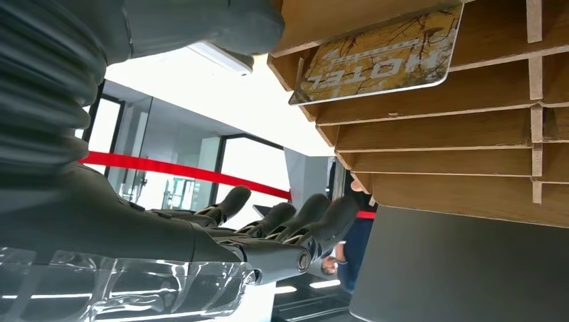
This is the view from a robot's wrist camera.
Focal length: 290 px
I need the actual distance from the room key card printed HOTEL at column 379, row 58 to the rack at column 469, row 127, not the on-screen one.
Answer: 78 millimetres
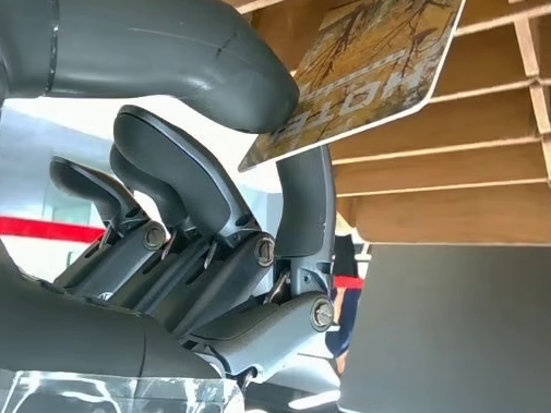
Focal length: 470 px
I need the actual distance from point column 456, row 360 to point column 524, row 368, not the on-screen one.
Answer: 34 millimetres
